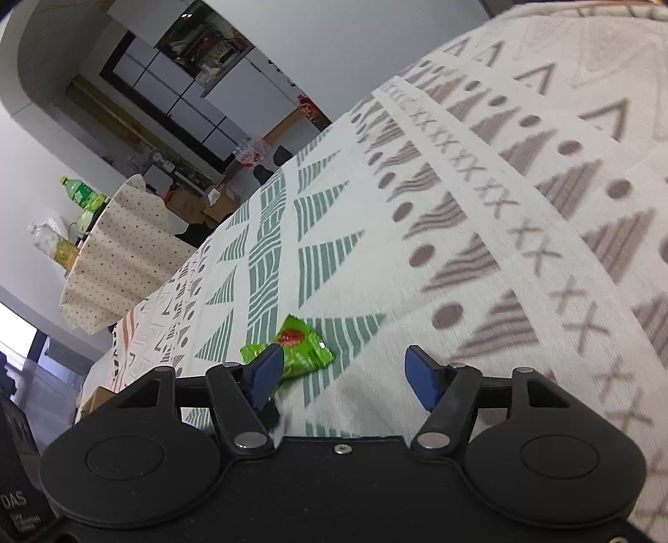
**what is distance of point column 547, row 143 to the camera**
15.8 centimetres

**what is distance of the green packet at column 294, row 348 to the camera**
20.3 centimetres

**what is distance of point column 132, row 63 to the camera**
203.0 centimetres

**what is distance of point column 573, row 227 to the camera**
12.7 centimetres

